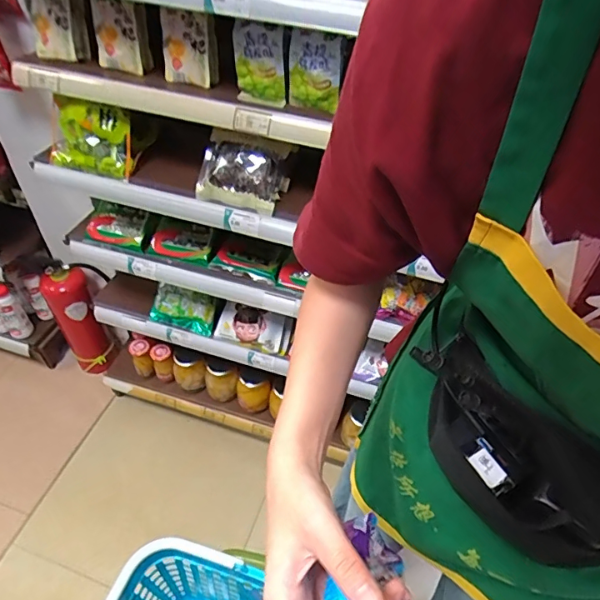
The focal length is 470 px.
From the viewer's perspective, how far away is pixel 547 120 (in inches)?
8.89

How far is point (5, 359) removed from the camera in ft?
4.885

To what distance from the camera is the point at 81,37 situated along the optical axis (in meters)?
0.859

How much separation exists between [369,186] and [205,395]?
1.135m

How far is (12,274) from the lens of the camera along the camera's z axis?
1353 millimetres

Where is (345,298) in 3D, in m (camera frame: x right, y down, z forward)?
(0.041, -0.001, 0.424)

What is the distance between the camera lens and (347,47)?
0.713 metres

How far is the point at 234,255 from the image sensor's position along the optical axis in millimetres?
1031

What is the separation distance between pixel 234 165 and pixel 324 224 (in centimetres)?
55.0

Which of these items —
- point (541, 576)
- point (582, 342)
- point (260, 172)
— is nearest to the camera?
point (582, 342)

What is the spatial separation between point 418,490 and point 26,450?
1.276 metres

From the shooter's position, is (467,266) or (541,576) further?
(541,576)

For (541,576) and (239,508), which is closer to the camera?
(541,576)

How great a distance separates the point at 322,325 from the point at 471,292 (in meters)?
0.130

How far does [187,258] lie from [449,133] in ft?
2.808

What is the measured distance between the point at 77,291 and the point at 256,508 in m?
0.804

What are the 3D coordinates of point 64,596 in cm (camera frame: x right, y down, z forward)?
(-55.8, 70.3, 111.7)

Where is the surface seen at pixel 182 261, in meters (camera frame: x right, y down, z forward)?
(-0.257, -0.085, 1.032)

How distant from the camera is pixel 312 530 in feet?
0.919

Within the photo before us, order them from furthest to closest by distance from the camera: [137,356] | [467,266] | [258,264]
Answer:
1. [137,356]
2. [258,264]
3. [467,266]

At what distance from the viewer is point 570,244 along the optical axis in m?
0.247

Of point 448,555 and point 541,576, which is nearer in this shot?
point 541,576

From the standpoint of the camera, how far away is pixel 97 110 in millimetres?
883
